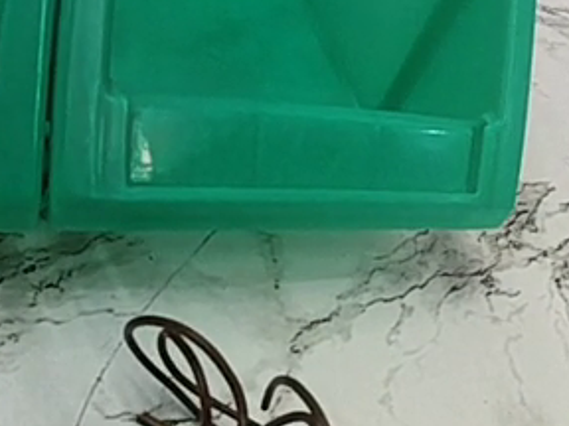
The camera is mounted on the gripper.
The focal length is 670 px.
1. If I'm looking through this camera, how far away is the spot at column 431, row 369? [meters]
0.171 metres
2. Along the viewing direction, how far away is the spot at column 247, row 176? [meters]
0.141 metres
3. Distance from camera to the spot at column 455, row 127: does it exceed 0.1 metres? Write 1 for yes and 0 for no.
1
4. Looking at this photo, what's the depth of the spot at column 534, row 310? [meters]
0.197 metres
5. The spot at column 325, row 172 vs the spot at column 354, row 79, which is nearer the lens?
the spot at column 325, row 172
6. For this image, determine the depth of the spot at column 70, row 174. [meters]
0.124 metres
